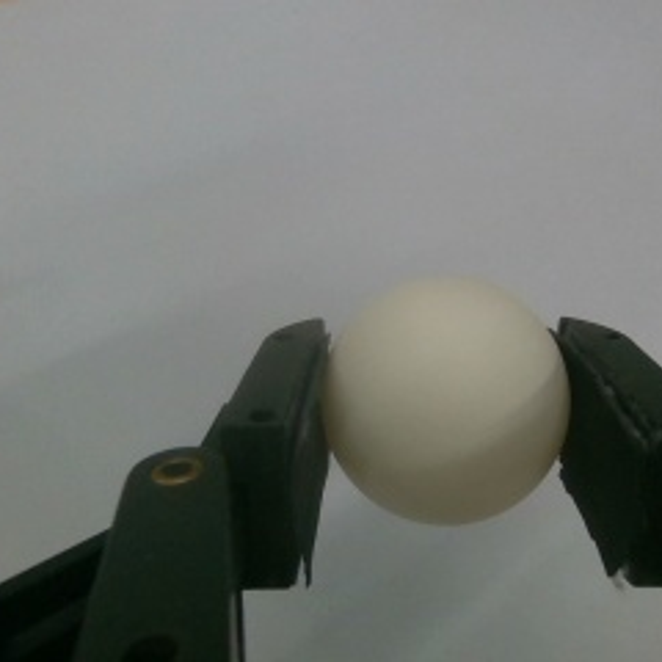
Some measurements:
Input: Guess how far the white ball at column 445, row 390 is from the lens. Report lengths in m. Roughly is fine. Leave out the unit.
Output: 0.07
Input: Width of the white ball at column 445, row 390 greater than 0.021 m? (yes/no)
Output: yes
